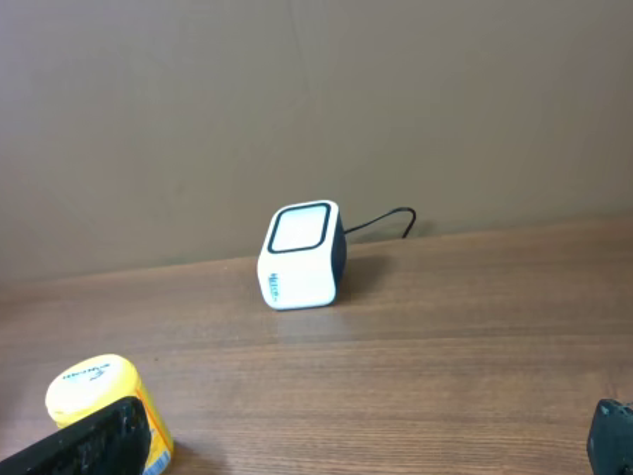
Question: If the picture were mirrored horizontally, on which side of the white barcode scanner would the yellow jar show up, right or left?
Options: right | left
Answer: right

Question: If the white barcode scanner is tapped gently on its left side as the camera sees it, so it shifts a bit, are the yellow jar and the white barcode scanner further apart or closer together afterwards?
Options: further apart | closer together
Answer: further apart

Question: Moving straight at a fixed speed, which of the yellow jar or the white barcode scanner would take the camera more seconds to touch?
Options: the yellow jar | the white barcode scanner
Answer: the white barcode scanner

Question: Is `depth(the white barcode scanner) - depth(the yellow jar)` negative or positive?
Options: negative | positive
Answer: positive

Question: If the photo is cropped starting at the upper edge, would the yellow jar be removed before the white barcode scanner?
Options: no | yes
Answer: no

